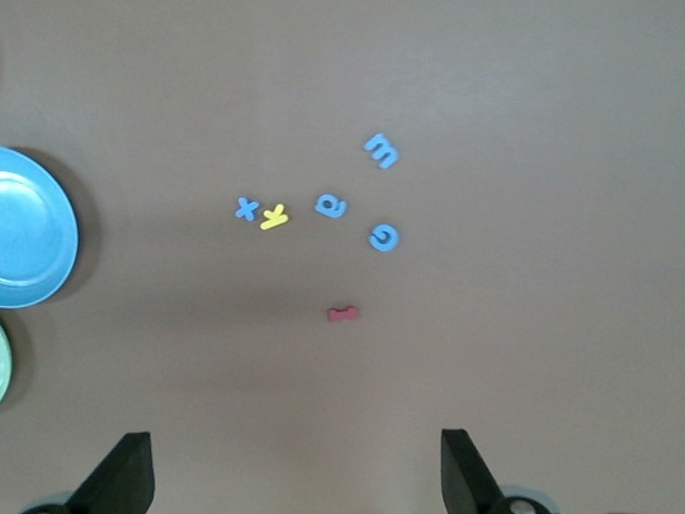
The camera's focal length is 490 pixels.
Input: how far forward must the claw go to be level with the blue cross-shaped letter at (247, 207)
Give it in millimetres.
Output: 436
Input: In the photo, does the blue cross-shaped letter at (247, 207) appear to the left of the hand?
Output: Yep.
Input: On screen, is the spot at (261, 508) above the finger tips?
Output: Nope.
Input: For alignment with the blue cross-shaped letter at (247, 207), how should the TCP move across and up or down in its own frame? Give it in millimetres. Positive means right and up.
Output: (-82, 74)
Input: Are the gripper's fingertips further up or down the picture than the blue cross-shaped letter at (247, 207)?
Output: Down.
